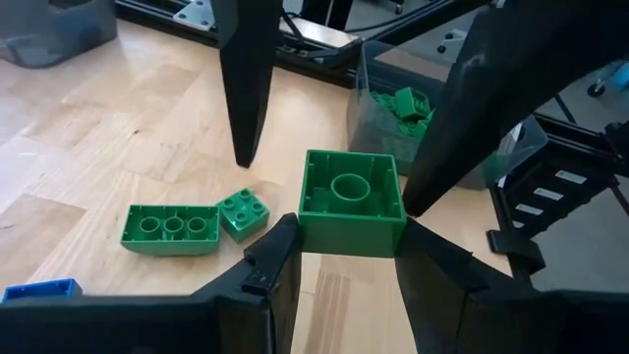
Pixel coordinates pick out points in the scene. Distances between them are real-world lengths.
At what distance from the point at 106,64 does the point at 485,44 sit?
1.331ft

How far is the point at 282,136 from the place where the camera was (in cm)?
35.3

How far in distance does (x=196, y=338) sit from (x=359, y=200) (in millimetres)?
72

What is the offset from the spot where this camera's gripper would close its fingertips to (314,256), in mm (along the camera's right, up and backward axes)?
(-12, -44, -156)

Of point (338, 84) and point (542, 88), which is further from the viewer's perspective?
point (338, 84)

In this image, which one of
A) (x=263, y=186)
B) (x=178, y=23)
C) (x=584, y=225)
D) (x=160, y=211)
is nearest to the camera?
(x=160, y=211)

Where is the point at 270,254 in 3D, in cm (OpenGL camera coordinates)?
(-1.1, -1.8, -7.7)

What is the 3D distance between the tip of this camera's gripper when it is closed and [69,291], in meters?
0.179

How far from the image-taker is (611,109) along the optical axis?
2.521 m

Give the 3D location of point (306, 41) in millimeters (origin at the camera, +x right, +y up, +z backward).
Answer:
(-16, 205, -470)

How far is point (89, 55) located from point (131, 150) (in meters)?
0.167

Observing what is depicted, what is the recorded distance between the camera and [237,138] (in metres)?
0.096

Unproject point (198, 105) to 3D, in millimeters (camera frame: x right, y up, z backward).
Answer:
(-132, 83, -353)

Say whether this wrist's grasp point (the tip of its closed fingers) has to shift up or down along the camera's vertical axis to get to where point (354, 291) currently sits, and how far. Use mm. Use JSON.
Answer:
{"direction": "down", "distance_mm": 70}

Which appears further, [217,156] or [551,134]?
[551,134]

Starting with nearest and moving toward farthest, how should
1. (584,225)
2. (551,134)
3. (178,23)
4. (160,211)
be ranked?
(160,211)
(178,23)
(551,134)
(584,225)

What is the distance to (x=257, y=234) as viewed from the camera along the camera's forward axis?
266 mm

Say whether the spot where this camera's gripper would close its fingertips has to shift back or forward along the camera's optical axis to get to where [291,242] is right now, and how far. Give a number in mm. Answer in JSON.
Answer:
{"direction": "back", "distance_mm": 25}

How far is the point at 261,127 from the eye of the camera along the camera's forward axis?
99 mm

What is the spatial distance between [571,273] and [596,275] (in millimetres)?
137

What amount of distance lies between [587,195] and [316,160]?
554 mm

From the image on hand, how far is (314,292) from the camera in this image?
0.802 feet

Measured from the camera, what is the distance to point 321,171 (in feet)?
0.381

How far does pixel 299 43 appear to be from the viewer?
463 millimetres

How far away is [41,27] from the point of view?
31.0 cm

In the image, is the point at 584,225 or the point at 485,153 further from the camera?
the point at 584,225

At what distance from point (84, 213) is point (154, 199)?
50mm
